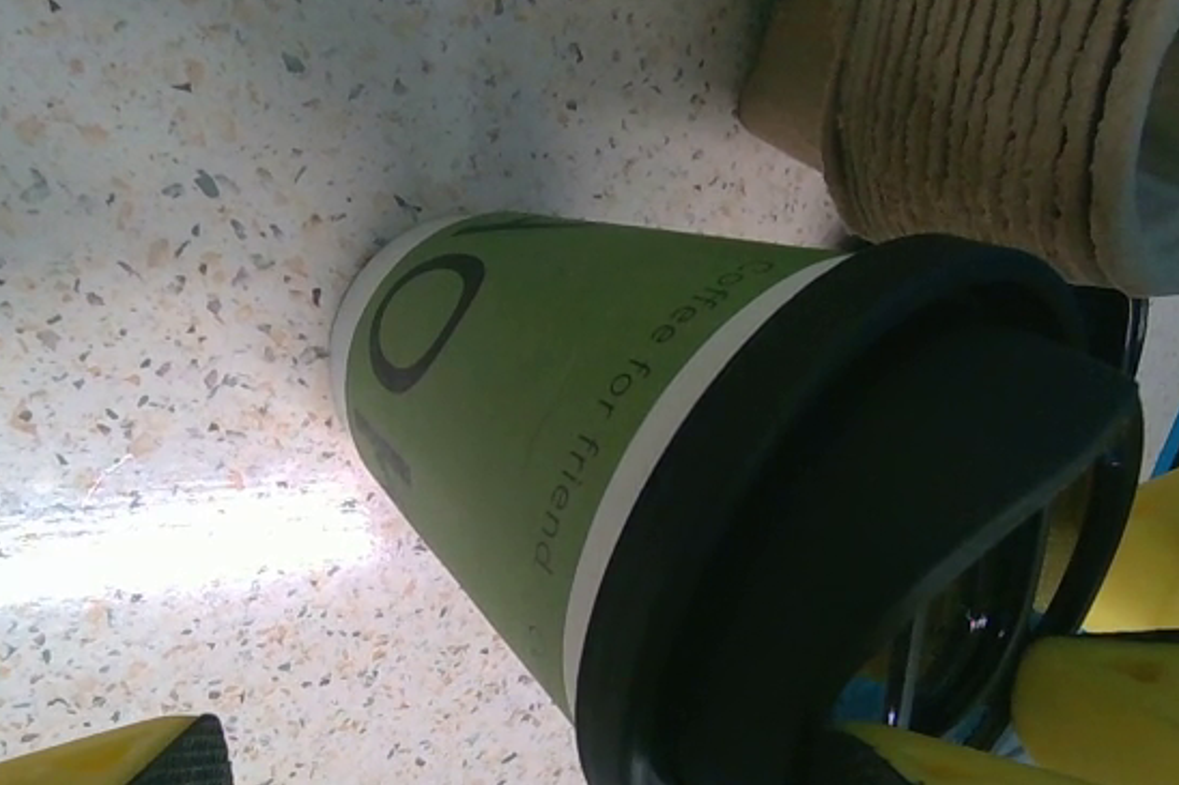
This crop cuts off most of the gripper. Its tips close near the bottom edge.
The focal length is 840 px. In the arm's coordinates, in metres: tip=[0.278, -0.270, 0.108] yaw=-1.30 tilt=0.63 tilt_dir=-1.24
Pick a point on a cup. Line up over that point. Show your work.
Cup: at (545, 433)
Spot straight below the gripper: (222, 452)
Error right in the picture ≈ 0.018 m
Error up in the picture ≈ 0.028 m
Picture right, in the arm's axes = (cos(yaw), sin(yaw)) = (cos(-1.30), sin(-1.30)) = (0.267, -0.964)
Picture up, in the arm's axes = (-sin(yaw), cos(yaw)) = (0.964, 0.267)
Move = error right · picture right + error up · picture up = 0.018 · (0.267, -0.964) + 0.028 · (0.964, 0.267) = (0.032, -0.010) m
Target = tip + move = (0.278, -0.270) + (0.032, -0.010) = (0.310, -0.280) m
Distance to move = √(0.032² + (-0.010)²) = 0.034 m
Lined up to begin with (within 0.02 m)? 0.034 ≥ 0.02, so no
